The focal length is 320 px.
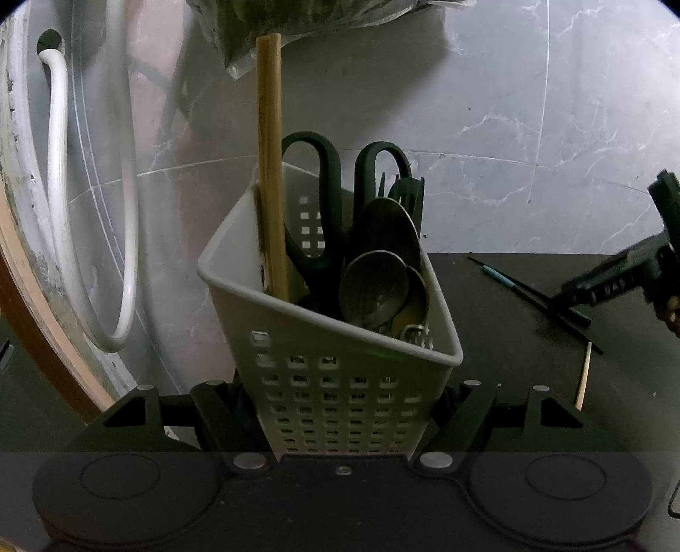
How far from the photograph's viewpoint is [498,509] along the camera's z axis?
4.1 cm

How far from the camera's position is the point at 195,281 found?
16.81 inches

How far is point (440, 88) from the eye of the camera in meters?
0.297

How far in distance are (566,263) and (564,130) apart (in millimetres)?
206

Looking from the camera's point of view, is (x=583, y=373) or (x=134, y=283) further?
(x=134, y=283)

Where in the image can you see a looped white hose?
(60, 212)

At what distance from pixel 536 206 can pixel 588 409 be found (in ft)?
0.981

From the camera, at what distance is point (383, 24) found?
250 millimetres

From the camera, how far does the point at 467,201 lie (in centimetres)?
38.4

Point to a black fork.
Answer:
(410,191)

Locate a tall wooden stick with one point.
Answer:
[270, 170]

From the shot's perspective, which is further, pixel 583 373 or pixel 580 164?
pixel 580 164

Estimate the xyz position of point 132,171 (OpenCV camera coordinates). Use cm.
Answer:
(-23.6, -13.4, 28.4)

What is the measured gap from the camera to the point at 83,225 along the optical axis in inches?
12.44

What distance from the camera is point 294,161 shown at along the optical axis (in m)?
0.342

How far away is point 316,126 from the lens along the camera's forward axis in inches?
12.60

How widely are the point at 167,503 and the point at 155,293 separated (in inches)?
18.57

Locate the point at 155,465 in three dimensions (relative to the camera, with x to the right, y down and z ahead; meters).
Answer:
(-0.039, 0.037, 0.051)

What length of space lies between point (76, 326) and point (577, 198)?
0.749 metres

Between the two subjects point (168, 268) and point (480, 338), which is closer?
point (480, 338)
